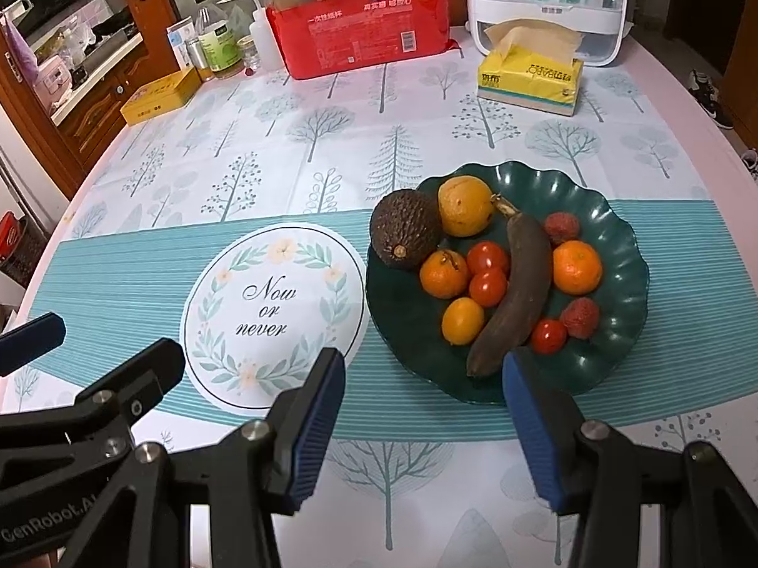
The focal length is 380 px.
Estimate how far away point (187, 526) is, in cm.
6.1
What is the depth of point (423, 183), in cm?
36.4
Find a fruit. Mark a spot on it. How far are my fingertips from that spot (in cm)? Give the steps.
Where the fingertips would meet: at (426, 361), depth ~ 12.9 cm
Fruit: at (465, 197), depth ~ 31.8 cm
Ahead = object depth - fingertip depth = 31.8 - 12.9 = 18.9 cm
Right of the fingertips ~ 3.4 cm
Down from the fingertips ~ -8.6 cm
Total distance = sqrt(ahead**2 + right**2 + down**2) = sqrt(18.9**2 + 3.4**2 + (-8.6)**2) = 21.0 cm
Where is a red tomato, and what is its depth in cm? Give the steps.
Location: (489, 284)
Opposite edges: (475, 300), (503, 272)
Apparent size = sqrt((503 - 475)**2 + (300 - 272)**2) = 40 px
Real size ~ 2.9 cm
Distance = focal length * real size / apparent size = 380 * 2.9 / 40 = 27.6 cm
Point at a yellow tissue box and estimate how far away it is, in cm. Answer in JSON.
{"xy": [170, 93], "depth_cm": 58.9}
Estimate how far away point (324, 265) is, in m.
0.356
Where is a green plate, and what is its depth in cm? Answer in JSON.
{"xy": [406, 316], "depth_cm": 29.9}
